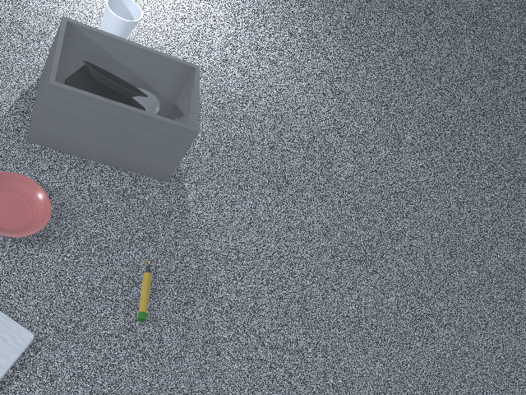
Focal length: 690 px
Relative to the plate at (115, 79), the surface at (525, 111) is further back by 112 cm.
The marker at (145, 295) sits 129 cm from the camera.
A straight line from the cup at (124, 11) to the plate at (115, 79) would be 29 cm long.
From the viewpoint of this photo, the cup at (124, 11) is 167 cm away.
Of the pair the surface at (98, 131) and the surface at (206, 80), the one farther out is the surface at (206, 80).
